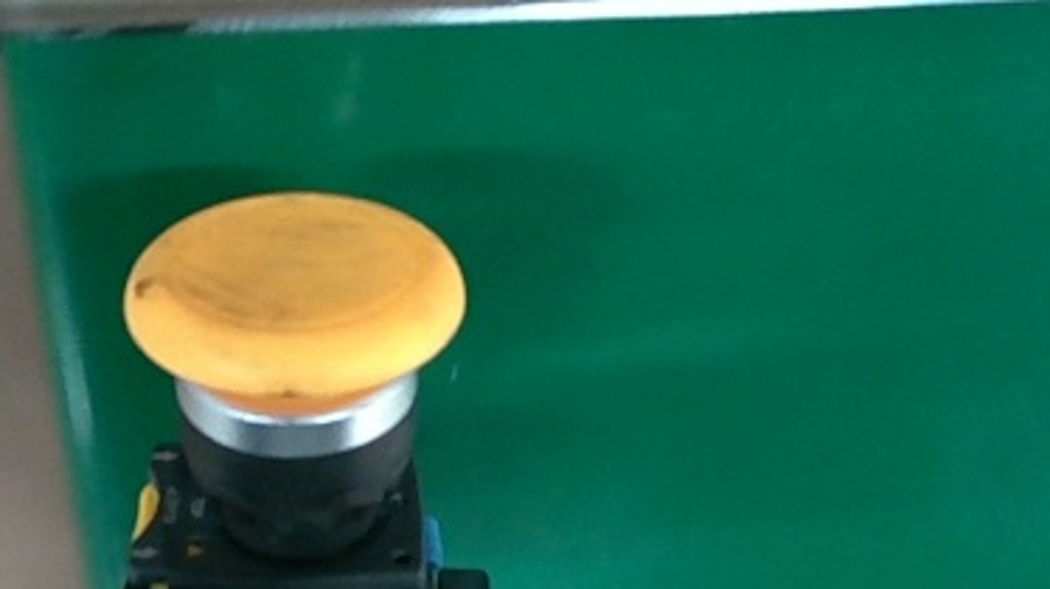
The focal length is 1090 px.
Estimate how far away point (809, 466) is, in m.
0.201
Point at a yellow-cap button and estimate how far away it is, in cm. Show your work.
Location: (290, 301)
Edge pixels: (124, 304), (464, 304)
Size in pixels = 464 − 124 = 340 px
Real size ≈ 3.9 cm
Distance = focal length × real size ÷ size in pixels = 1090 × 3.9 ÷ 340 = 12.5 cm
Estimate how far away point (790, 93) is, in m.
0.174
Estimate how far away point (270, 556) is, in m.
0.135
